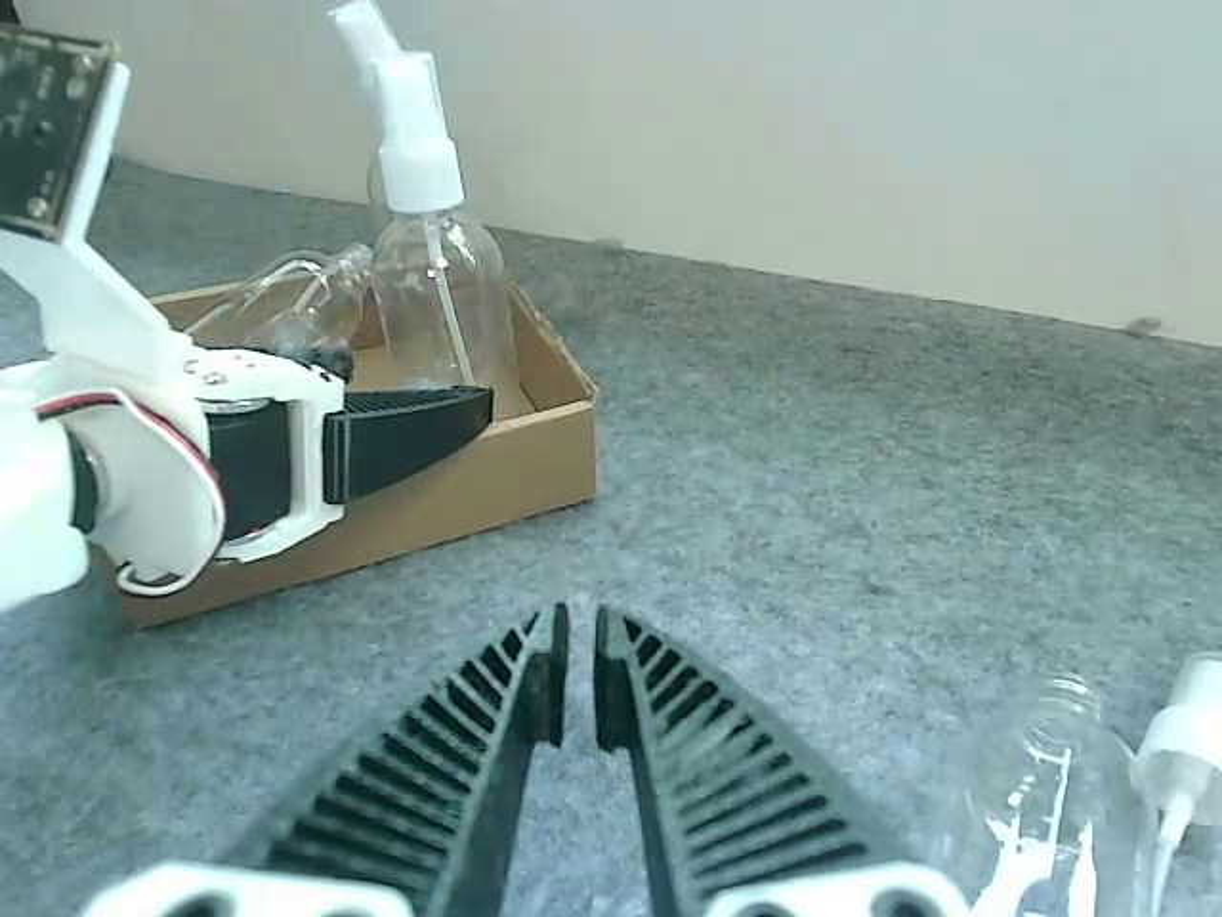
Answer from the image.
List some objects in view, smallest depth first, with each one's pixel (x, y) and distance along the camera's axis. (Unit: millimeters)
1. clear plastic bottle: [1045, 816], 207 mm
2. white spray nozzle: [419, 161], 242 mm
3. clear plastic bottle: [440, 285], 265 mm
4. cardboard box: [537, 455], 282 mm
5. clear plastic bottle: [306, 304], 349 mm

